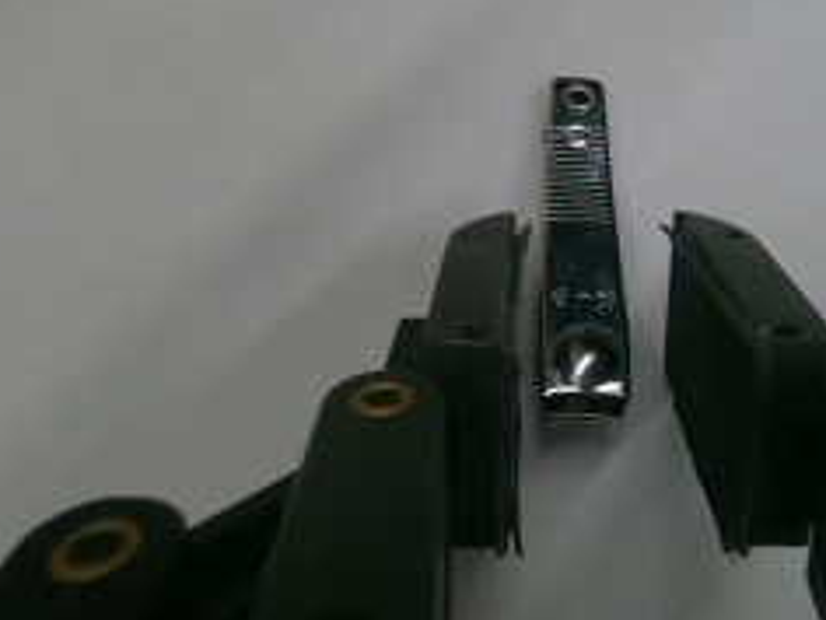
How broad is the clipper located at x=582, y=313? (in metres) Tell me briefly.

Around 0.010 m across.

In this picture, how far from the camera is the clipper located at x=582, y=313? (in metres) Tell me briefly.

I'd say 0.104 m.

